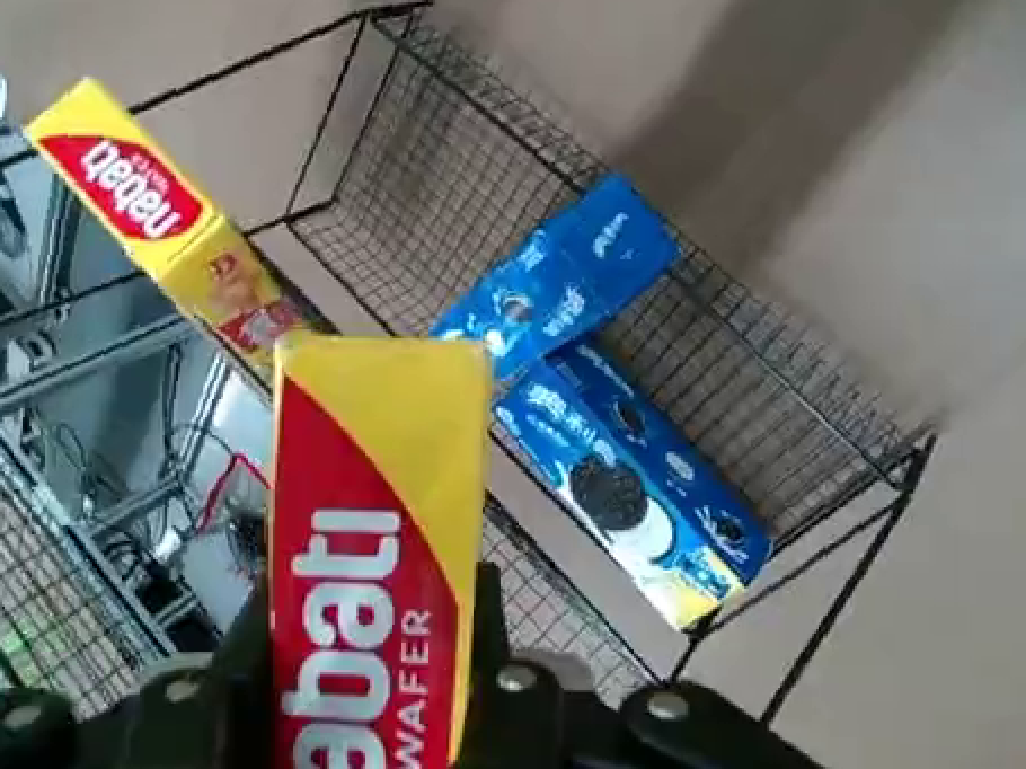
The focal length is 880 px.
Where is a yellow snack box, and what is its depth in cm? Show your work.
Position in the image: (154, 210)
Opposite edges: (133, 260), (204, 193)
Apparent span = sqrt((204 - 133)**2 + (260 - 193)**2) = 98 px
True span ~ 3.8 cm
Distance from the camera = focal length * true span / apparent span = 880 * 3.8 / 98 = 34.1 cm
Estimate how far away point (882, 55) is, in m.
0.41
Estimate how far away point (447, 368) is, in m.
0.13
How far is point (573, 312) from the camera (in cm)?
43.0
